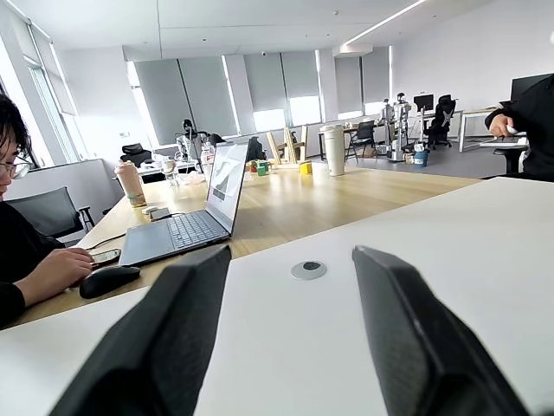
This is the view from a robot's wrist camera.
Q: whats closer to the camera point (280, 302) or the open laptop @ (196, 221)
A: Point (280, 302)
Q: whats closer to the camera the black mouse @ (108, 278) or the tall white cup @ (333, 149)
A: The black mouse
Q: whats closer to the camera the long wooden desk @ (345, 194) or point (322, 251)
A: Point (322, 251)
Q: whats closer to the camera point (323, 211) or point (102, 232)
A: Point (323, 211)
